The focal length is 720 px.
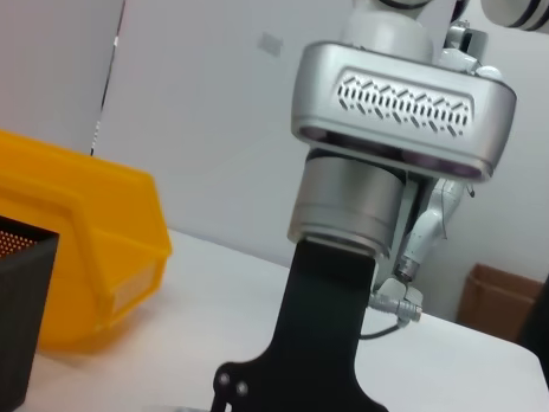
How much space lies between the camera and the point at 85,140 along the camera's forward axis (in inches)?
36.72

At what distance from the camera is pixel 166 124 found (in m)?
0.923

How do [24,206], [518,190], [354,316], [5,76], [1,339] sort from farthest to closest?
[518,190]
[5,76]
[24,206]
[1,339]
[354,316]

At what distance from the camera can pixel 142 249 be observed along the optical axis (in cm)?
61.7

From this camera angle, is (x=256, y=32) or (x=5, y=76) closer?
(x=5, y=76)

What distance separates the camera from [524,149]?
2814 mm

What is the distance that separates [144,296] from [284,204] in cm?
34.3

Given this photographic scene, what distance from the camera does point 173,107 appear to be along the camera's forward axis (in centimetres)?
91.7

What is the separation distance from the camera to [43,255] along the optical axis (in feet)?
1.350

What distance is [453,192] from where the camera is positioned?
7.392 ft

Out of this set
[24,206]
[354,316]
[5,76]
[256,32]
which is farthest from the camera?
[256,32]

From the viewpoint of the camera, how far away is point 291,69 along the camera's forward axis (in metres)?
0.879

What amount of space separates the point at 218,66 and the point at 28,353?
1.769ft

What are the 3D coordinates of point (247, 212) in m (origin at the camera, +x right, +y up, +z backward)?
(-0.034, -0.008, -0.915)

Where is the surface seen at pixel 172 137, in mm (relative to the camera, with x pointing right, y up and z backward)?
(-132, 88, -923)

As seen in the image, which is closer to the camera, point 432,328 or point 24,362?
point 24,362

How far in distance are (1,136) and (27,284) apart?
0.272 m

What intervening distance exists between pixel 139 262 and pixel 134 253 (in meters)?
0.010

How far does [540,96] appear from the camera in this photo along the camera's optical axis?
276.0 cm

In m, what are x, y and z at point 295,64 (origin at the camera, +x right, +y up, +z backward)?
(0.025, 0.173, -0.877)

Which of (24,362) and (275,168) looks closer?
(24,362)

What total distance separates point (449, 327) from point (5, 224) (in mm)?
541

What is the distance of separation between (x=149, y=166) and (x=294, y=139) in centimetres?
19.5
